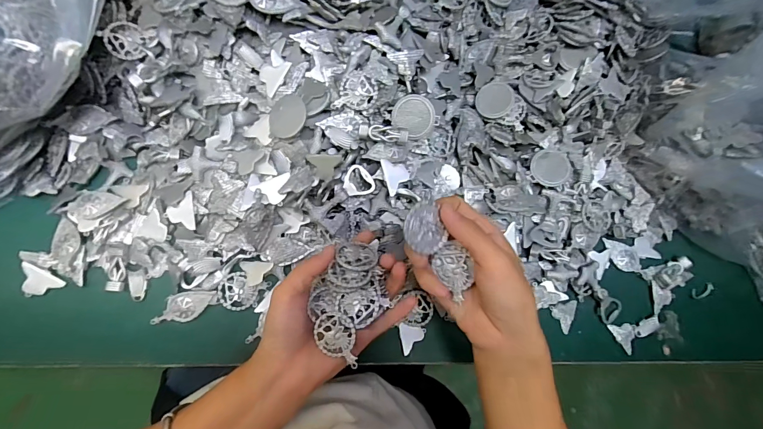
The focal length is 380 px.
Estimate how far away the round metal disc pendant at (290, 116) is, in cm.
34.7
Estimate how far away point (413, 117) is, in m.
0.35
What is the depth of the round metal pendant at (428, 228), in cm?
27.0
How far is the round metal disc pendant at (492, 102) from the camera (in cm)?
41.2
